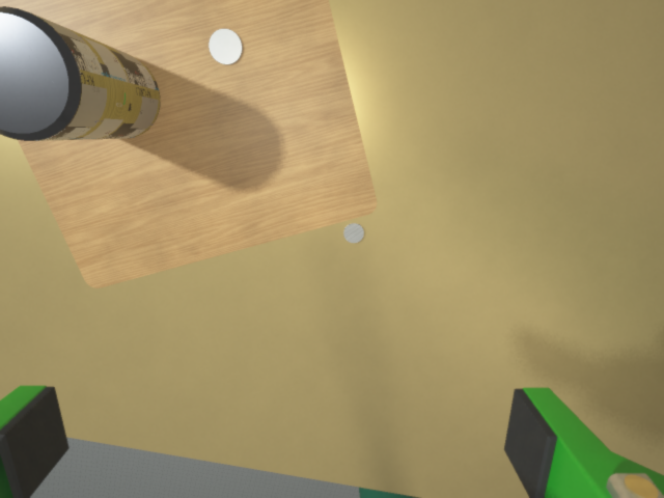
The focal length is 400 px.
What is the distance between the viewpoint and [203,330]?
38.6 centimetres

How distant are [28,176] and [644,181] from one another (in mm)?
540

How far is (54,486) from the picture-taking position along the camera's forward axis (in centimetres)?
132.7

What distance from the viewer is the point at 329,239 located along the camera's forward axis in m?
0.365

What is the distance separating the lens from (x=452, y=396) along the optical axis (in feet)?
1.369

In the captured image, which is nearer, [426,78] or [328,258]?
[426,78]

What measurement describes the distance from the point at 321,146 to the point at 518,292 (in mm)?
233

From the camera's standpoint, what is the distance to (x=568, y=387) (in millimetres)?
419

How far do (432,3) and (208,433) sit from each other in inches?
17.71

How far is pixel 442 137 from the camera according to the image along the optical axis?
1.129ft

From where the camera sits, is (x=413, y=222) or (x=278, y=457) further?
(x=278, y=457)

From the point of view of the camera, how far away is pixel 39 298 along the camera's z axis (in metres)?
0.371

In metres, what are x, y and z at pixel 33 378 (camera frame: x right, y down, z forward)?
(-0.292, 0.127, 0.393)

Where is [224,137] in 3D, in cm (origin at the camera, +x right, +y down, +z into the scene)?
(-9.0, -9.4, 33.7)

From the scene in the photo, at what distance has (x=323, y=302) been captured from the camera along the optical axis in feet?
1.254

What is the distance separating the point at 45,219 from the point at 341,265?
0.264 m

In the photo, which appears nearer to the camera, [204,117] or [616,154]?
[204,117]
